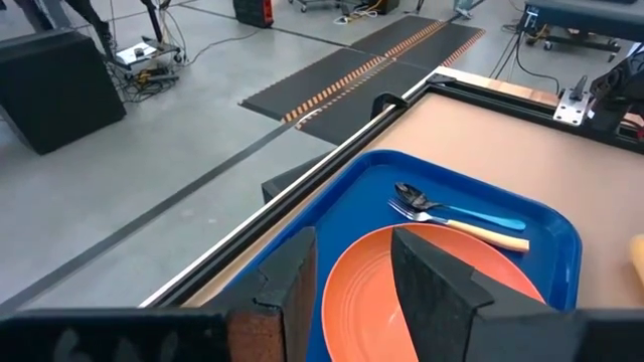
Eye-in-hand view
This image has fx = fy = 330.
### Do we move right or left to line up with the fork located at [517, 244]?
Right.

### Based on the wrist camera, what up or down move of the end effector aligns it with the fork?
Down 18.6 cm.

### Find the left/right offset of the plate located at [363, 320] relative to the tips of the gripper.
Right 3.6 cm.

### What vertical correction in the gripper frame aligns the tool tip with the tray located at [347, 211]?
Down 17.4 cm.

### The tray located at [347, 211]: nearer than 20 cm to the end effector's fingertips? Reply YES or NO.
NO.

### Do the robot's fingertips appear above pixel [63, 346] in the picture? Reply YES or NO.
YES.

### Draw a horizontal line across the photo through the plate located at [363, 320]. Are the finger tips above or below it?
Above.

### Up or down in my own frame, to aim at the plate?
Down.

